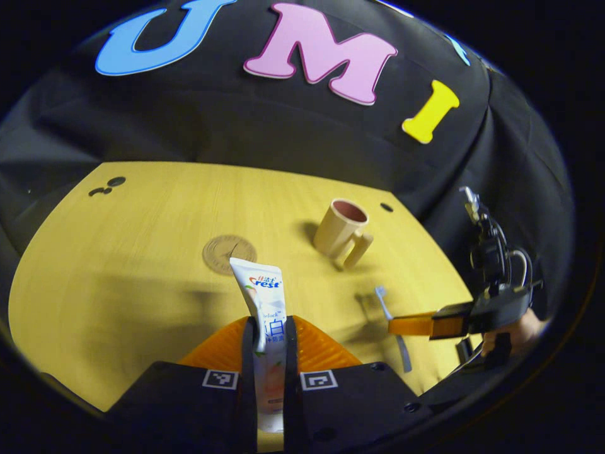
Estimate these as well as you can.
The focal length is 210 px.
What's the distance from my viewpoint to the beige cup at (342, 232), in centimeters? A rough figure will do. 34 cm.
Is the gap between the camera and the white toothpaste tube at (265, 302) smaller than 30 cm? yes
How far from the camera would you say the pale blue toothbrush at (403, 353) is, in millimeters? It's 250 mm away.
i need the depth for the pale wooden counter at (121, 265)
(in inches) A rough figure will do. I'd say 9 in.
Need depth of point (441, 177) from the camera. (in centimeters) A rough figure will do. It's 72 cm away.
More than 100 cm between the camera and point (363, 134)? no
